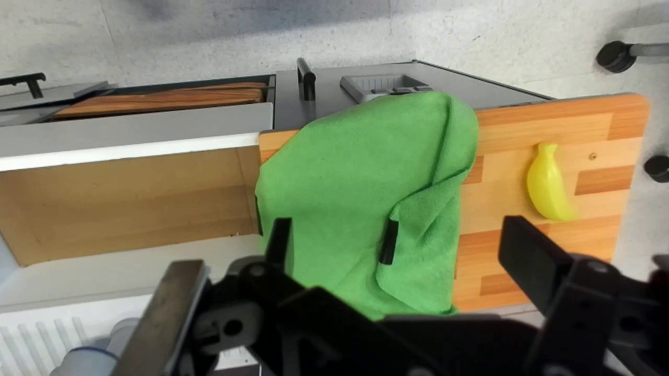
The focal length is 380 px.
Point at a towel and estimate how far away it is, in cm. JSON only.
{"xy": [368, 171], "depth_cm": 38.0}
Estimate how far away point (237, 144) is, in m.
0.395
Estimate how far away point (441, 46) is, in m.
0.878
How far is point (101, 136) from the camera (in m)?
0.422
